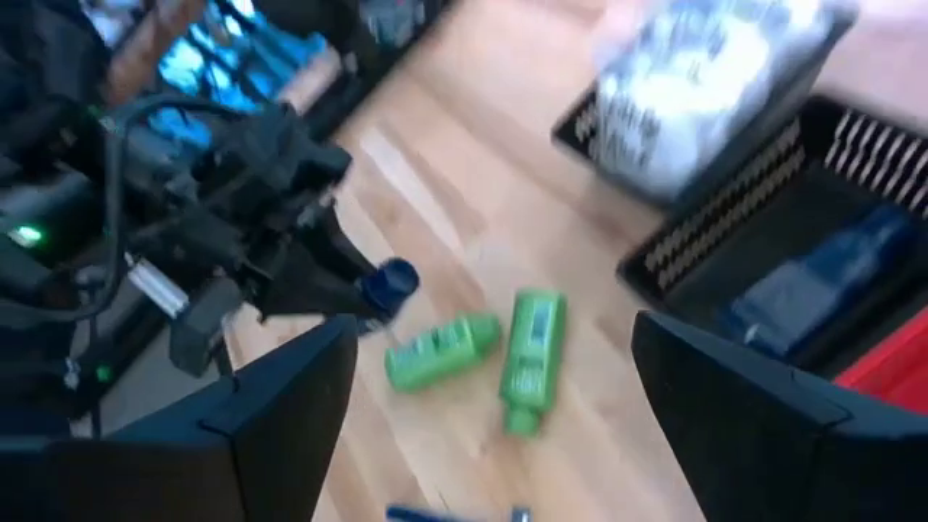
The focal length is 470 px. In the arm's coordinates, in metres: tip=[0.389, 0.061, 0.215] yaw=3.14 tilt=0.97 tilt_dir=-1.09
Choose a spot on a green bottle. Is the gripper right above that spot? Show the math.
Green bottle: at (540, 316)
Going straight down, the gripper lands at: (696, 431)
Offset right in the picture ≈ -0.080 m
Offset up in the picture ≈ 0.078 m
Picture right, in the arm's axes = (cos(yaw), sin(yaw)) = (cos(3.14), sin(3.14)) = (-1.000, 0.002)
Picture up, in the arm's axes = (-sin(yaw), cos(yaw)) = (-0.002, -1.000)
Move = offset right × picture right + offset up × picture up = -0.080 × (-1.000, 0.002) + 0.078 × (-0.002, -1.000) = (0.080, -0.078) m
Goal = tip + move = (0.389, 0.061) + (0.080, -0.078) = (0.469, -0.017) m
Length of the move = √(0.080² + (-0.078)²) = 0.112 m
Lined up (within 0.02 m)? 0.112 ≥ 0.02, so no
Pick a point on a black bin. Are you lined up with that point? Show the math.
Black bin: at (843, 161)
Going straight down, the gripper lands at: (696, 431)
Offset right in the picture ≈ 0.112 m
Offset up in the picture ≈ 0.143 m
Picture right, in the arm's axes = (cos(yaw), sin(yaw)) = (cos(3.14), sin(3.14)) = (-1.000, 0.002)
Picture up, in the arm's axes = (-sin(yaw), cos(yaw)) = (-0.002, -1.000)
Move = offset right × picture right + offset up × picture up = 0.112 × (-1.000, 0.002) + 0.143 × (-0.002, -1.000) = (-0.112, -0.143) m
Goal = tip + move = (0.389, 0.061) + (-0.112, -0.143) = (0.277, -0.082) m
Length of the move = √((-0.112)² + (-0.143)²) = 0.182 m
Lined up (within 0.02 m)? 0.182 ≥ 0.02, so no
